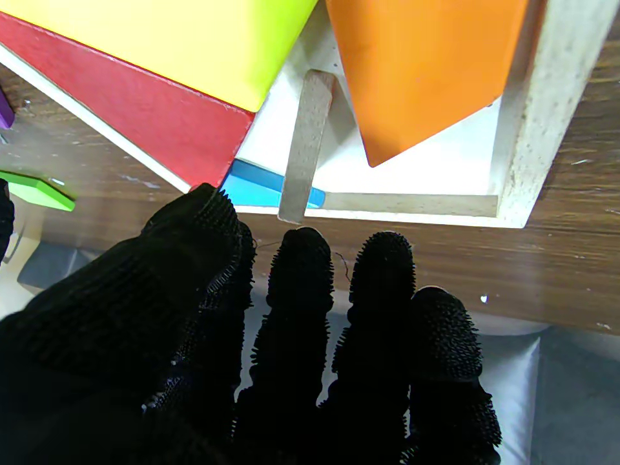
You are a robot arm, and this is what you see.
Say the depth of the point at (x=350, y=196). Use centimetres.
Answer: Depth: 17.0 centimetres.
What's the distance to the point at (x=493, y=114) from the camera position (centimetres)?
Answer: 10.7 centimetres or so.
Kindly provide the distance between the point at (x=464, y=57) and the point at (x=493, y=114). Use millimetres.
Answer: Estimated: 31 millimetres.
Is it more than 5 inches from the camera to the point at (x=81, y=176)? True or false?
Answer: true
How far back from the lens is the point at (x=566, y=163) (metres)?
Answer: Roughly 0.127 metres from the viewpoint.
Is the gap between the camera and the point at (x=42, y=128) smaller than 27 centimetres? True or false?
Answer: true
